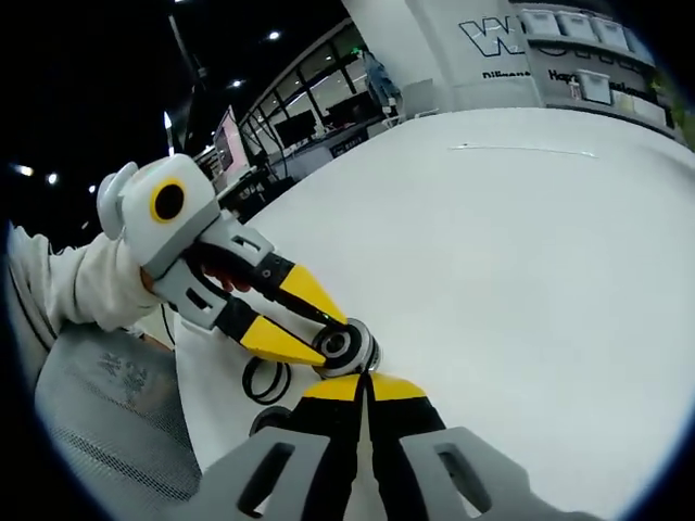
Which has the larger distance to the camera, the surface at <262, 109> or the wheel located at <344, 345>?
The surface at <262, 109>.
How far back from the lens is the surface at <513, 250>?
Around 0.147 meters.
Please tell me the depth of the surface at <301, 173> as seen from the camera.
Around 2.275 meters.
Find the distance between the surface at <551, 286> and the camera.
Around 0.110 meters.
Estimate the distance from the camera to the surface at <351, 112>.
Around 2.219 meters.
